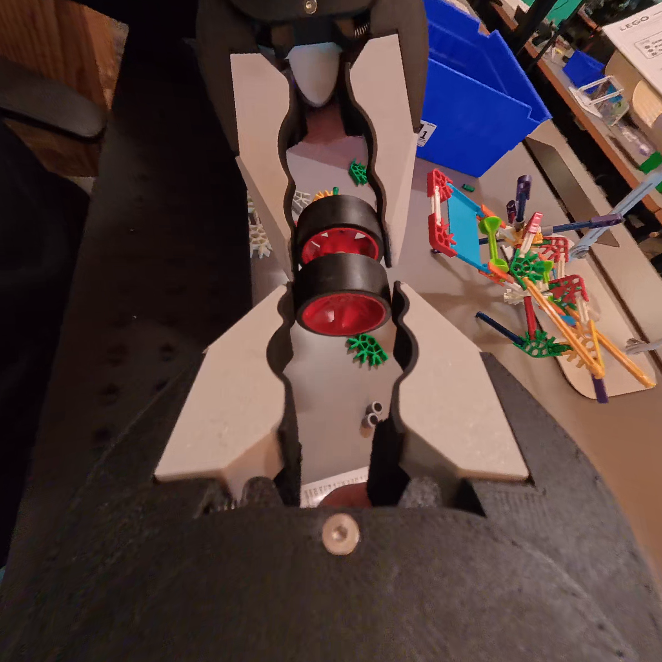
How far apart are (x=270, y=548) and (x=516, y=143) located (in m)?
0.49

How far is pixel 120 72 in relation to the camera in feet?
0.85

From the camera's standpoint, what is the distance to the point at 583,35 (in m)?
3.56

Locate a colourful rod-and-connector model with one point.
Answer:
(538,277)

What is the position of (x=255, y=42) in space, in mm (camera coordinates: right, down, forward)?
(-34, -134, 141)

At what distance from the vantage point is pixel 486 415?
0.07 meters

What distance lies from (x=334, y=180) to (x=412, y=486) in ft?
1.06

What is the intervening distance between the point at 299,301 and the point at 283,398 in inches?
2.39

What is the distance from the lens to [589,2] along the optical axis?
11.788 feet

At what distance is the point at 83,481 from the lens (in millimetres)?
149

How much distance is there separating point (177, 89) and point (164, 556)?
34.5 centimetres

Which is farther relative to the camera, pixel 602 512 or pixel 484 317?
pixel 484 317

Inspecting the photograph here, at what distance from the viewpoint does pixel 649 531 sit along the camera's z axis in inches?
10.64

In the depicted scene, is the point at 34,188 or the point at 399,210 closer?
the point at 399,210

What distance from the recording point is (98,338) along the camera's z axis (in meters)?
0.17

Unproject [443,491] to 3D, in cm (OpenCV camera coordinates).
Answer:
(2.4, 3.3, 6.7)

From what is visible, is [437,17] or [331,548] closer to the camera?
[331,548]

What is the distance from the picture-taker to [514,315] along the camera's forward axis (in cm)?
33.2
